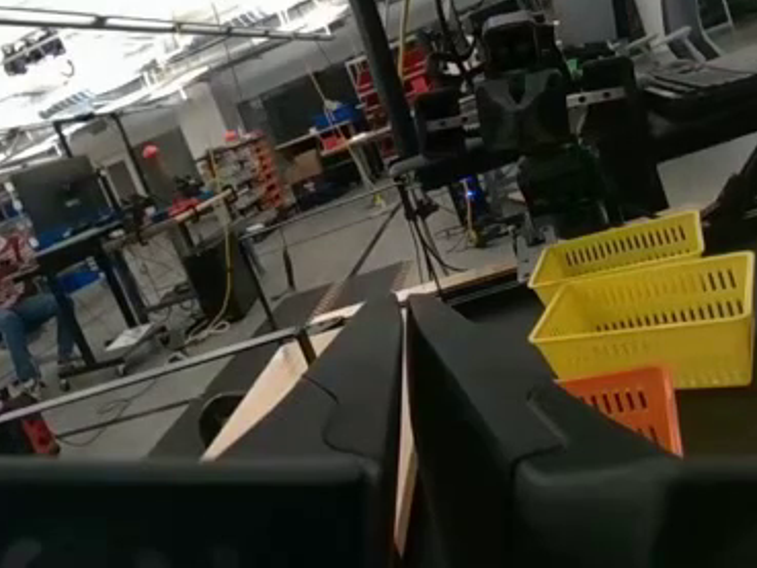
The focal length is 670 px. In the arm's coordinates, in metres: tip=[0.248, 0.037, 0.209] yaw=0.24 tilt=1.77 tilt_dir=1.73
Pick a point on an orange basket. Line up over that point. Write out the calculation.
Orange basket: pixel (630, 394)
Where the gripper would land: below the picture
Offset right in the picture ≈ 0.106 m
Offset up in the picture ≈ 0.288 m
Picture right, in the arm's axes = (cos(yaw), sin(yaw)) = (cos(0.24), sin(0.24)) = (0.971, 0.238)
Picture up, in the arm's axes = (-sin(yaw), cos(yaw)) = (-0.238, 0.971)
Move = offset right × picture right + offset up × picture up = 0.106 × (0.971, 0.238) + 0.288 × (-0.238, 0.971) = (0.034, 0.305) m
Target = tip + move = (0.248, 0.037) + (0.034, 0.305) = (0.282, 0.342) m
Distance to move = √(0.034² + 0.305²) = 0.307 m
Already lined up (within 0.02 m)? 0.307 ≥ 0.02, so no
